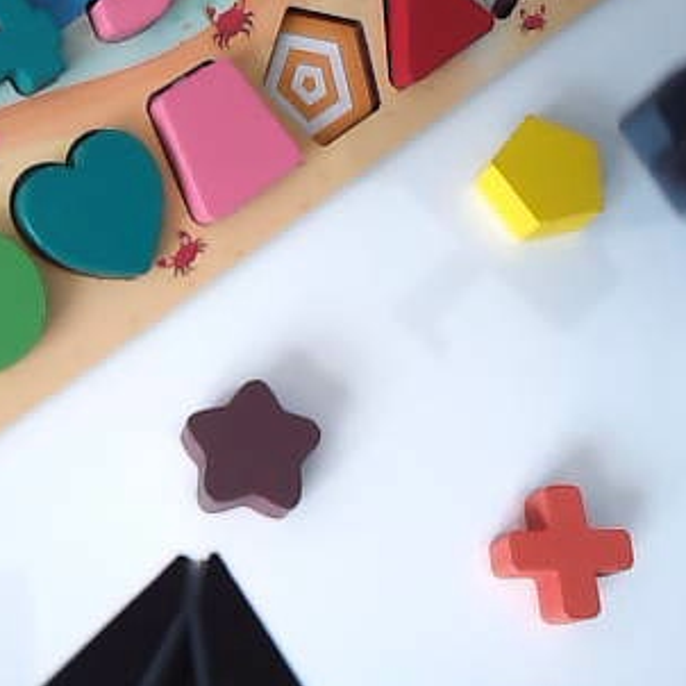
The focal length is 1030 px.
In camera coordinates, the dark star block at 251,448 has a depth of 10.2 in.
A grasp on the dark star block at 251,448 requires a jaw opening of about 1.3 in.
